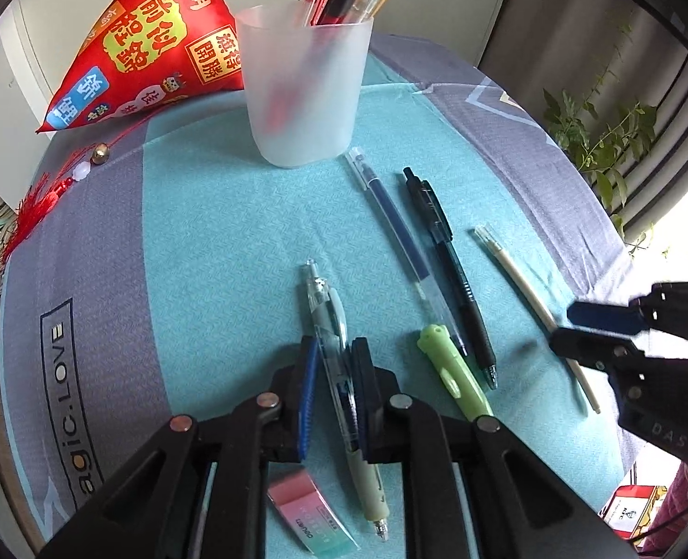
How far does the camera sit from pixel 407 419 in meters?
0.07

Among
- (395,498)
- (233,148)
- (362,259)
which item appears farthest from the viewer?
(233,148)

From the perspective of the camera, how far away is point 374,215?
15.9 centimetres

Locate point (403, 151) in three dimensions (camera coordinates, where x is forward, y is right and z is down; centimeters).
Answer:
(18.5, 4.3, -9.1)

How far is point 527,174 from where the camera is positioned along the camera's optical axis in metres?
0.20

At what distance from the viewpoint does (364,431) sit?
0.07 m

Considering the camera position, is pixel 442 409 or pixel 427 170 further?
pixel 427 170

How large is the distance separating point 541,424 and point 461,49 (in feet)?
2.77

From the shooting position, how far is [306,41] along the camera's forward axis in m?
0.09

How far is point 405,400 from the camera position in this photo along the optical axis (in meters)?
0.08

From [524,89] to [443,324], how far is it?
0.81m

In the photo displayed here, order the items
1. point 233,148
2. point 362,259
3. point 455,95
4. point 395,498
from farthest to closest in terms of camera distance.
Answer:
1. point 455,95
2. point 233,148
3. point 362,259
4. point 395,498

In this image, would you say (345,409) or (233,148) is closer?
(345,409)

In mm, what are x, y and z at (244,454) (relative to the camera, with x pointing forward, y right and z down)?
(56, -23, 42)

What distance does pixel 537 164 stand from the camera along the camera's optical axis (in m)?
0.21

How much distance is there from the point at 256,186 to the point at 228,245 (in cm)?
4.3

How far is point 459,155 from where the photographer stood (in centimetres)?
19.1

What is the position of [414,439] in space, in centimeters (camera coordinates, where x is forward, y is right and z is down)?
(6.3, 1.8, 4.1)

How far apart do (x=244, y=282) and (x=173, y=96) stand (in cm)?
19.1

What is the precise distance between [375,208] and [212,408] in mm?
137

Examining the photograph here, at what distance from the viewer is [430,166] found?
0.596 feet

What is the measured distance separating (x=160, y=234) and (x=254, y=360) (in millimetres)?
94

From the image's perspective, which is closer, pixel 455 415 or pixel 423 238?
pixel 455 415
